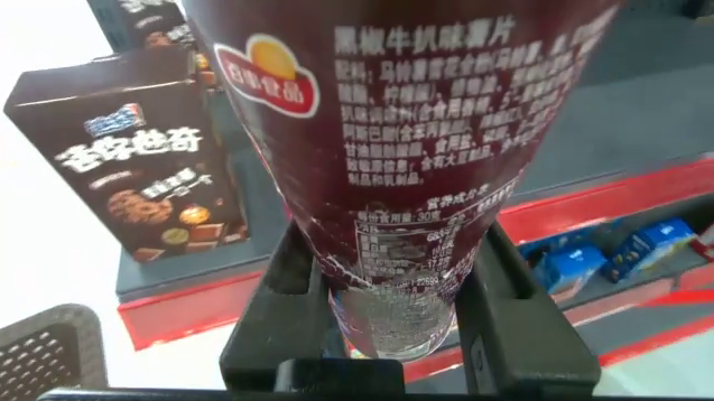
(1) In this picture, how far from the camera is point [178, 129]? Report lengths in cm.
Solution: 21.5cm
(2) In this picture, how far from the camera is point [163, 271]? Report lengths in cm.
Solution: 27.3cm
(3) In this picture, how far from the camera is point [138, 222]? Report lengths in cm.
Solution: 25.5cm
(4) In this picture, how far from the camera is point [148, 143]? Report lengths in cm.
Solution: 21.6cm
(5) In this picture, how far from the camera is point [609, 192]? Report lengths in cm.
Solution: 35.3cm
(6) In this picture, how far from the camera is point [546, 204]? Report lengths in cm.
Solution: 34.7cm
